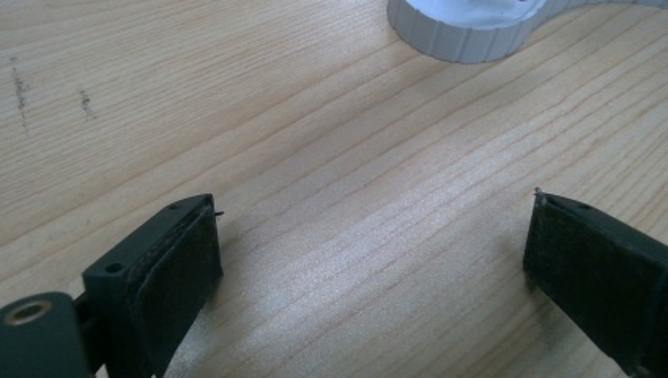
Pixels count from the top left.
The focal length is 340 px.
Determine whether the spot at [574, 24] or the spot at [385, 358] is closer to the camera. The spot at [385, 358], by the look of it.
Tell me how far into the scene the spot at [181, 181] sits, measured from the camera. I'd estimate 11.0 centimetres.
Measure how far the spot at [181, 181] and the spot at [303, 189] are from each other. Estimated: 3.9 centimetres.
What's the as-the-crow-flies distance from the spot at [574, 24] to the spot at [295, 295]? Looks like 15.1 centimetres.
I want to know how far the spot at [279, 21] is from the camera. It's about 14.1 centimetres away.
